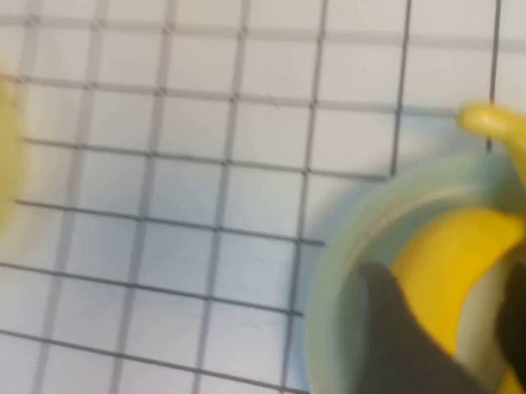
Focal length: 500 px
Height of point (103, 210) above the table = 0.000 meters.
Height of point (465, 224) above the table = 0.031 meters.
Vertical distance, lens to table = 0.283 meters.
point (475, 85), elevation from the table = 0.000 meters.
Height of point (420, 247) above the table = 0.032 meters.
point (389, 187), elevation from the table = 0.017 meters.
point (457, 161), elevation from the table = 0.017 meters.
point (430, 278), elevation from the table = 0.040 meters.
